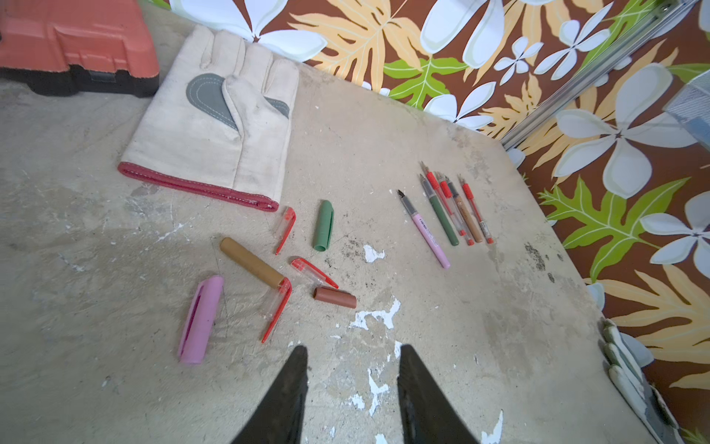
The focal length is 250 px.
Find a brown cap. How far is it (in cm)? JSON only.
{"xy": [326, 295], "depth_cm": 23.3}
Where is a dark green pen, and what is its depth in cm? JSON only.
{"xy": [432, 196], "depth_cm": 39.8}
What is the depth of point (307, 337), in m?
0.22
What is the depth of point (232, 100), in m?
0.28
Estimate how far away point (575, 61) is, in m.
0.58
